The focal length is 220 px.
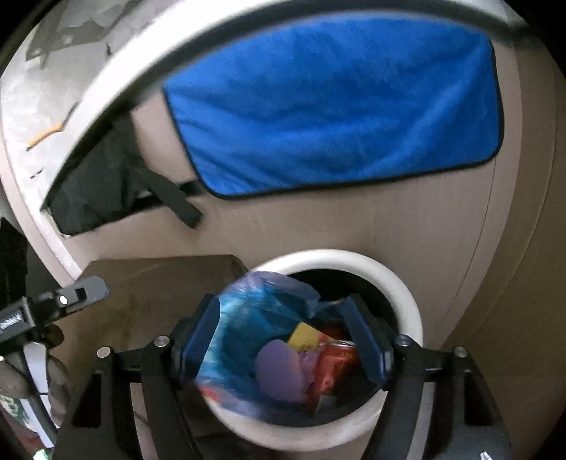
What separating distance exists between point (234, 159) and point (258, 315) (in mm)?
195

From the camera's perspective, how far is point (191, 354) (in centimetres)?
7.3

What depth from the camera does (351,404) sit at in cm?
12.8

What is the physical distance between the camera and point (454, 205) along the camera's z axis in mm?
195

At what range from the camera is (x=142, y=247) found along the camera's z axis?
390mm

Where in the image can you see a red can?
(336, 364)

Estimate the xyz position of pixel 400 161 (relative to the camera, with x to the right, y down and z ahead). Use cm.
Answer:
(11.3, -7.5, 17.7)

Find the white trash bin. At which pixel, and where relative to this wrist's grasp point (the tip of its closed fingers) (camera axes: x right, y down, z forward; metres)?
(389, 284), offset (0.108, 0.009, 0.071)

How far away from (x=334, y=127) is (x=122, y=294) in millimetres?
427

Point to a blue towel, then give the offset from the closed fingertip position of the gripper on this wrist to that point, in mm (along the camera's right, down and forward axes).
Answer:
[336, 116], offset (46, -145, 36)

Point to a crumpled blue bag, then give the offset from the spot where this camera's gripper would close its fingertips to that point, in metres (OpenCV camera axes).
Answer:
[243, 318], offset (-0.050, 0.063, 0.130)

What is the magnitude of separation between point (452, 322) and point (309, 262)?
363 millimetres

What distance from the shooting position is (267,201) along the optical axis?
0.255m

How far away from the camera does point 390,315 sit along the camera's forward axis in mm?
192

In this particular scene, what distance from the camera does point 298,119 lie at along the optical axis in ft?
0.573

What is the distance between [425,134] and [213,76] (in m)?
0.207

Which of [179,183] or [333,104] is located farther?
[179,183]

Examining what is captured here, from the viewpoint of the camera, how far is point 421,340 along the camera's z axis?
140mm

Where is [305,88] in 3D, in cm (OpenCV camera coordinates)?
(2.0, -13.0, 15.4)

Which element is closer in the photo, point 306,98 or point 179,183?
point 306,98
